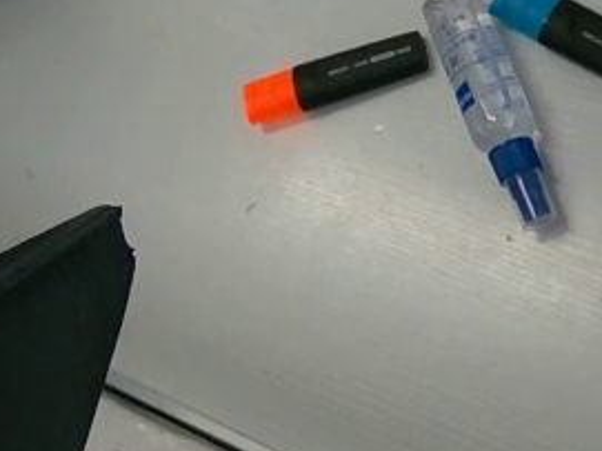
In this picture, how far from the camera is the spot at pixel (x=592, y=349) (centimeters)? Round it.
39
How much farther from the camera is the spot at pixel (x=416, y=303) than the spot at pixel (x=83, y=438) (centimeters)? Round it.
29
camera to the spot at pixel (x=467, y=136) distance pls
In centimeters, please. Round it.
44
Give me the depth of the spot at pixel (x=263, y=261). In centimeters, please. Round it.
47
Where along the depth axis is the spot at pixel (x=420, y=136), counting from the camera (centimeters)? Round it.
45
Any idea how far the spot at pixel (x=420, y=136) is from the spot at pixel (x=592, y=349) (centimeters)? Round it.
14
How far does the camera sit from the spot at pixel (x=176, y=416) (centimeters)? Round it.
48
